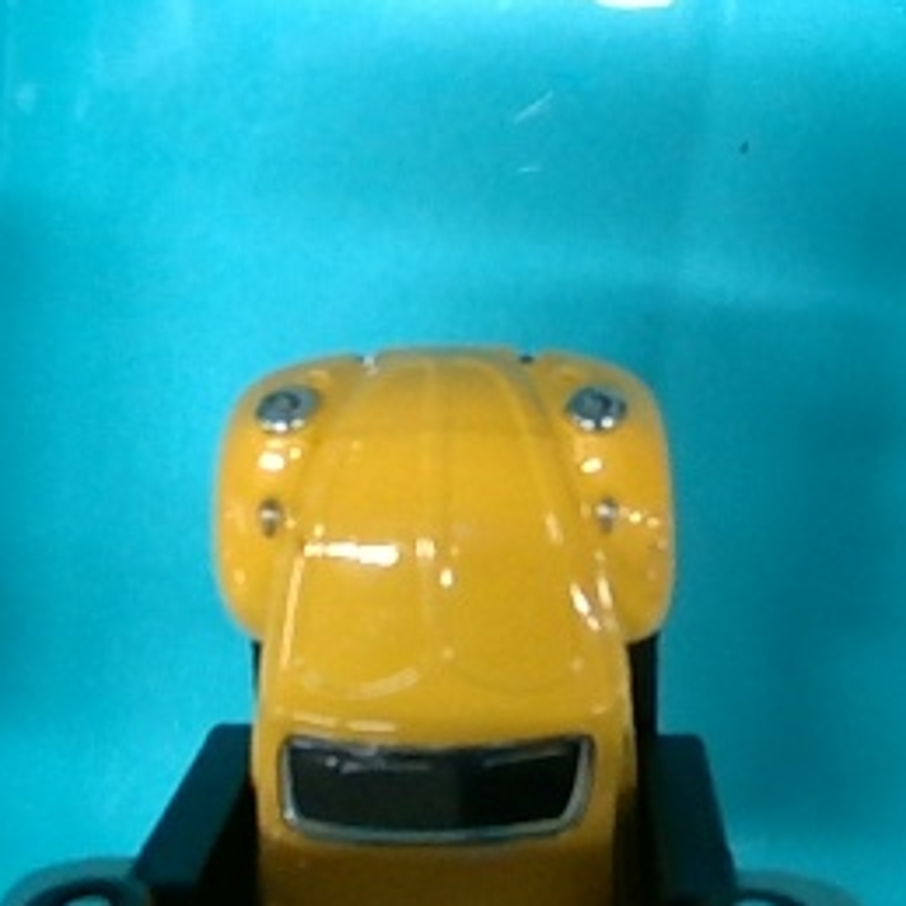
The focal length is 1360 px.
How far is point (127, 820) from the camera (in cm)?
28.4
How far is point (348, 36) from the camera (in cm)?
25.0
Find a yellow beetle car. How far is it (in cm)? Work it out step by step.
Position in the image: (442, 697)
Opposite edges: (250, 757), (648, 757)
Span in the image = 648 - 250 = 398 px
Physical span ~ 4.0 cm
Distance from the camera = focal length * physical span / span in the image = 1360 * 4.0 / 398 = 13.7 cm
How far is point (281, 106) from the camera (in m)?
0.253
